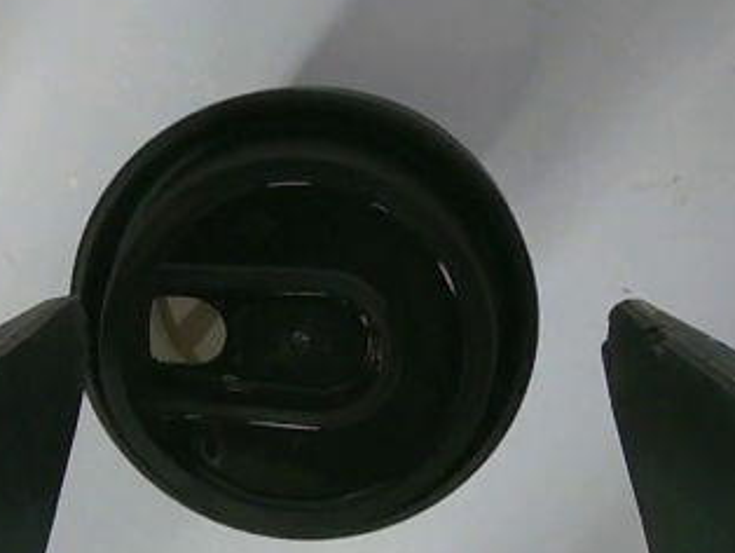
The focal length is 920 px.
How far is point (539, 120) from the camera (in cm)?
25.9
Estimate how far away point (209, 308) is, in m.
0.163
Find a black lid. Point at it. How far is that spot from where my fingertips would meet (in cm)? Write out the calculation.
Where the fingertips would meet: at (342, 316), depth ≈ 14.9 cm
Black lid: at (352, 247), depth ≈ 16.0 cm
Ahead = object depth - fingertip depth = 16.0 - 14.9 = 1.1 cm
Right of the fingertips ≈ 0.2 cm
Down from the fingertips ≈ -1.1 cm
Distance = √(ahead² + right² + down²) = √(1.1² + 0.2² + (-1.1)²) = 1.6 cm
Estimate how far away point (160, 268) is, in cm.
16.1
